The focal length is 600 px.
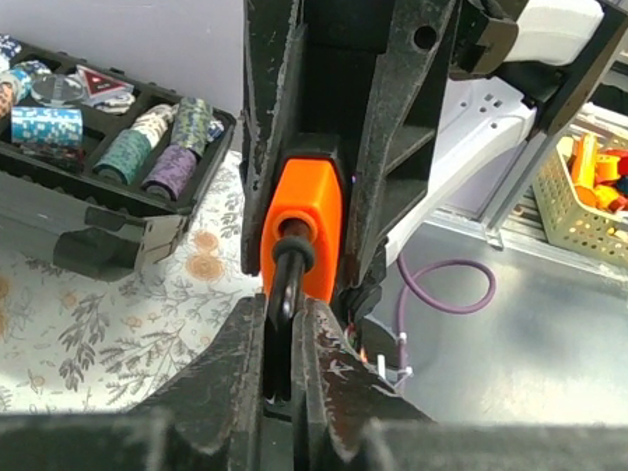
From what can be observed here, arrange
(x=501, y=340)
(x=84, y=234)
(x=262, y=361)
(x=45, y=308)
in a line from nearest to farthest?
1. (x=262, y=361)
2. (x=84, y=234)
3. (x=45, y=308)
4. (x=501, y=340)

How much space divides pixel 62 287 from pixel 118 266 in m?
0.188

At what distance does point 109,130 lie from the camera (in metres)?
0.657

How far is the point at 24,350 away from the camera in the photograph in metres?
0.492

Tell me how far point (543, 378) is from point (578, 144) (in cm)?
50.3

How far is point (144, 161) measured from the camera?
0.638m

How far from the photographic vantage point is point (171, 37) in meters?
0.745

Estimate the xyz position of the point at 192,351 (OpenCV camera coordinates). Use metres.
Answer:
(-0.111, 0.106, 0.545)

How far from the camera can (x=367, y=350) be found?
0.613 m

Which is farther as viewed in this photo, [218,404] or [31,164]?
[31,164]

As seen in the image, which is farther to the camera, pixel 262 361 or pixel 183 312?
pixel 183 312

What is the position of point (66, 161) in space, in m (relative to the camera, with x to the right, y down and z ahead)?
(-0.256, -0.077, 0.612)

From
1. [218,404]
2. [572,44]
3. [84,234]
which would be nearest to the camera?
[218,404]

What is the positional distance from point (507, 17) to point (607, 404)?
0.500 metres

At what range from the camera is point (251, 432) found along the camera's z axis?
6.9 centimetres

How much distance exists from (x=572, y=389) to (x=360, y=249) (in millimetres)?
586

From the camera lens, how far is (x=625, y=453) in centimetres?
3.3

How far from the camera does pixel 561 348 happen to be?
713mm

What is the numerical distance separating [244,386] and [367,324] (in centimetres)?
55.9

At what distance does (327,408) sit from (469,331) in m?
0.636

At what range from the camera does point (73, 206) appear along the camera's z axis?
15.24 inches

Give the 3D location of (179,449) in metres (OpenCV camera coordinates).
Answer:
(-0.009, 0.014, 0.038)

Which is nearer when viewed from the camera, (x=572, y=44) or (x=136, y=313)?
(x=572, y=44)
